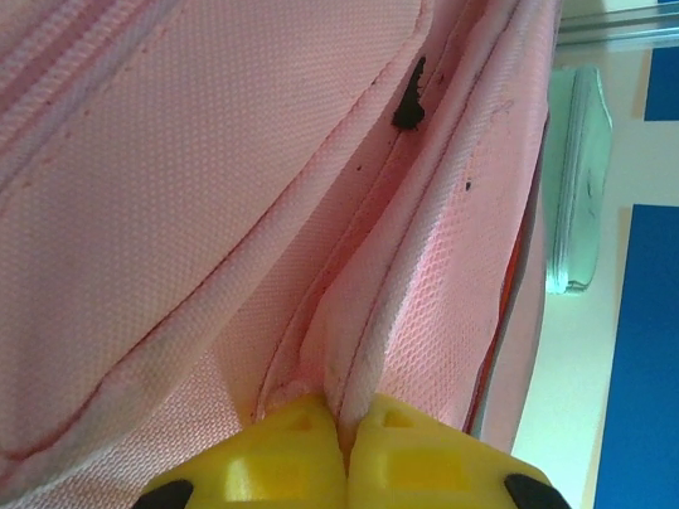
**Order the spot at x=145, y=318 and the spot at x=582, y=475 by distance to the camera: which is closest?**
the spot at x=145, y=318

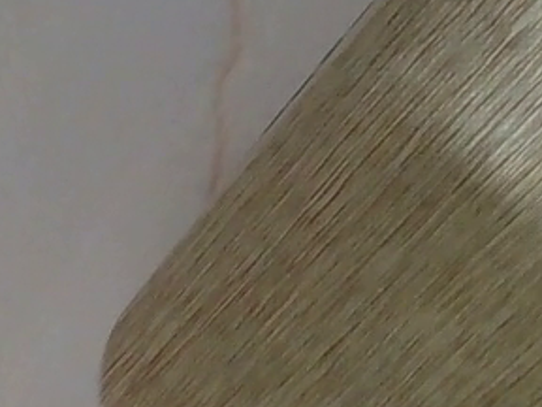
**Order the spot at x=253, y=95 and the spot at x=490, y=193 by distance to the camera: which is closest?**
the spot at x=490, y=193

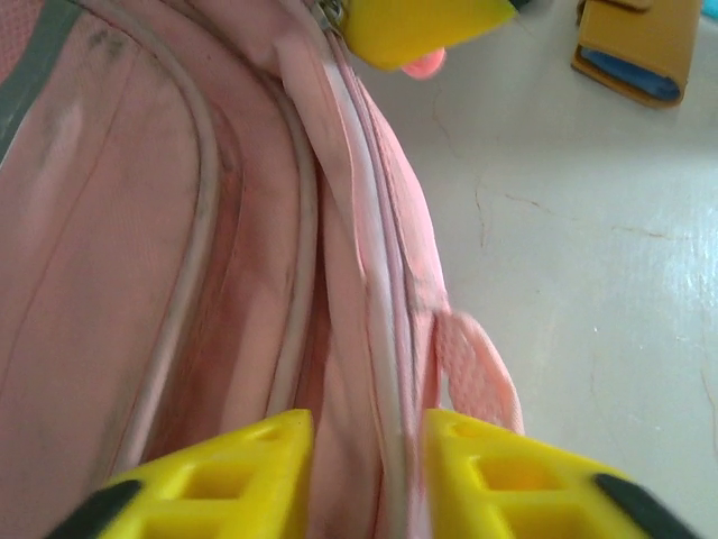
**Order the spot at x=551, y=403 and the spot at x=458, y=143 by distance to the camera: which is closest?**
the spot at x=551, y=403

